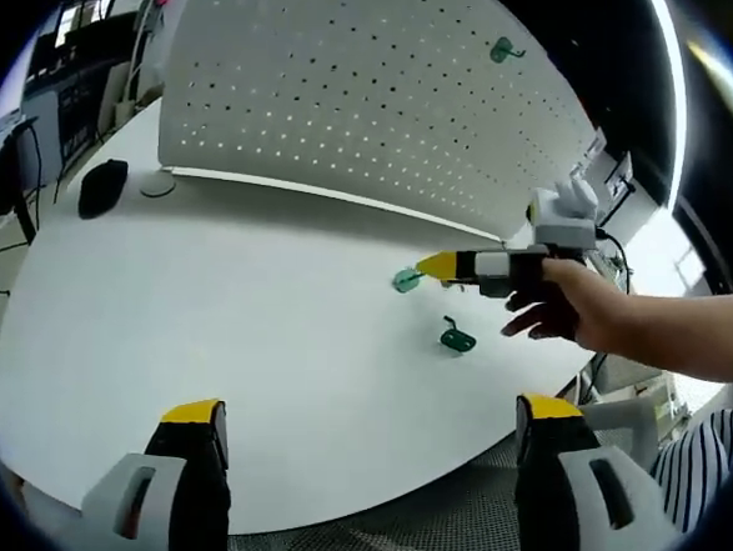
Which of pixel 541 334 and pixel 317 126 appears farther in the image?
pixel 317 126

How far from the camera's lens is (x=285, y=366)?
19.7 cm

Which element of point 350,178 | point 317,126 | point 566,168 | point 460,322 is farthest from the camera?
point 566,168

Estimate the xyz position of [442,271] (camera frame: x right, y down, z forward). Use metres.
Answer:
(0.078, -0.004, 0.263)

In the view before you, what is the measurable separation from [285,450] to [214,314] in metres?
0.124

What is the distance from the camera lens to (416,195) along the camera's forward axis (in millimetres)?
415

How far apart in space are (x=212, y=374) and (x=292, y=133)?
0.277m

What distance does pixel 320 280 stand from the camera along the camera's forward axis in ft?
0.888

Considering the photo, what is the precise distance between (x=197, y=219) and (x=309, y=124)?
0.172m

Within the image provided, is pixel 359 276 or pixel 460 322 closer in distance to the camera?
pixel 359 276

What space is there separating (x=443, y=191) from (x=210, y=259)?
366mm

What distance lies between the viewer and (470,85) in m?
0.268

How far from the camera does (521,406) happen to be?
0.295 ft

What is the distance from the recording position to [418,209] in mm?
441

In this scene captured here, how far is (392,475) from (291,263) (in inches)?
8.82

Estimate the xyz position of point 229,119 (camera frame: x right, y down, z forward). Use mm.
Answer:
(-162, -184, 242)

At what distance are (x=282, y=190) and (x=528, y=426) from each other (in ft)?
1.193

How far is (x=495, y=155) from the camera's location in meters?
0.374

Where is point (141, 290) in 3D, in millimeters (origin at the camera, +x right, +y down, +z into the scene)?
(-198, 13, 171)

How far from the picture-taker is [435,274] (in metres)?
0.268

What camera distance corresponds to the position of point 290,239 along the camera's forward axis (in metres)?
0.289

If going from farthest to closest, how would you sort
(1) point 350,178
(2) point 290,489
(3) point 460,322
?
(1) point 350,178 > (3) point 460,322 > (2) point 290,489

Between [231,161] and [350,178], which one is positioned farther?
[350,178]
